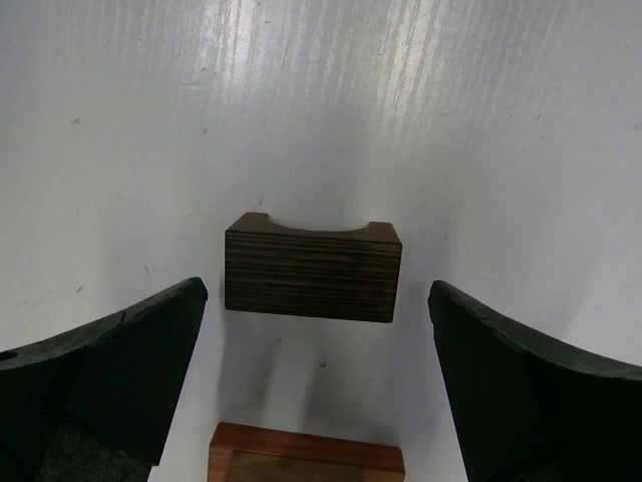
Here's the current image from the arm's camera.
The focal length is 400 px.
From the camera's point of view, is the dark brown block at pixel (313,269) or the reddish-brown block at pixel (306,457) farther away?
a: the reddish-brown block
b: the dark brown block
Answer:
a
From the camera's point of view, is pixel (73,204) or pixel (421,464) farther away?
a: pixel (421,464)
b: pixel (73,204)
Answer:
a
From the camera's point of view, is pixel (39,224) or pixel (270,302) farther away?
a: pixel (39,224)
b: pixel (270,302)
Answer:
a
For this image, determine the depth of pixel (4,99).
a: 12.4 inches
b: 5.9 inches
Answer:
b
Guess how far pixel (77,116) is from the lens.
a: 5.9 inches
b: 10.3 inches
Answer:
a
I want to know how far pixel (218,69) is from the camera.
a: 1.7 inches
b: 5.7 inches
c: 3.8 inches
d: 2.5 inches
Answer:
b
